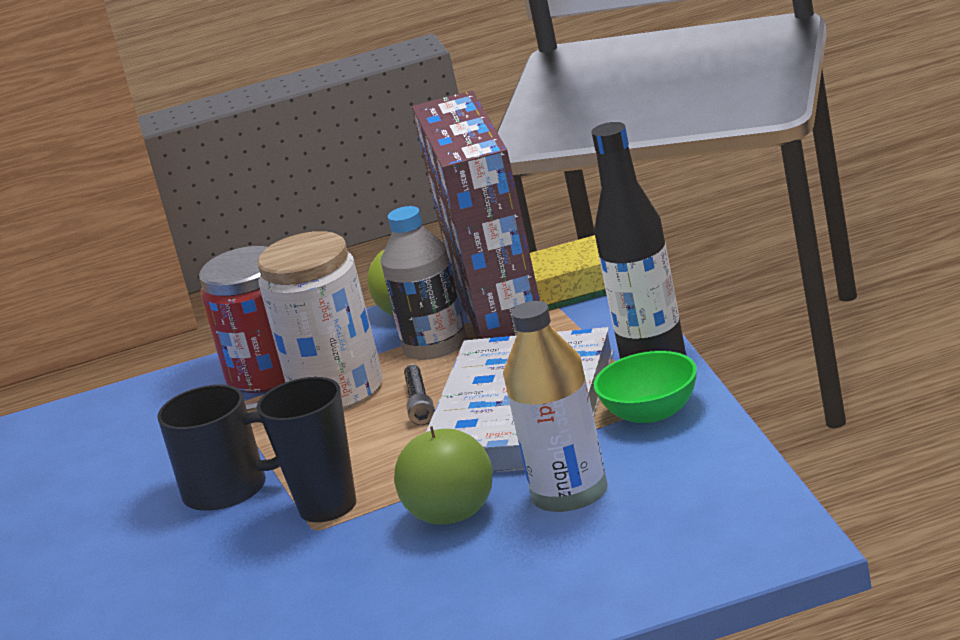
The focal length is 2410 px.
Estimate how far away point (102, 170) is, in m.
3.899
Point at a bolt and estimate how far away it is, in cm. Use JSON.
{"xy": [417, 397], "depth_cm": 216.9}
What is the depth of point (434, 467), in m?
1.968
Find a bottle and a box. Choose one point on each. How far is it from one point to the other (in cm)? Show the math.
Bottle: pixel (421, 288), depth ≈ 225.5 cm
Box: pixel (477, 211), depth ≈ 220.7 cm
Gap across the image ≈ 8.7 cm
Depth gap = 225.5 - 220.7 = 4.8 cm
Distance = √(gap across the image² + depth gap²) = √(8.7² + 4.8²) = 9.9 cm
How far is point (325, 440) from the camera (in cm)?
201.7
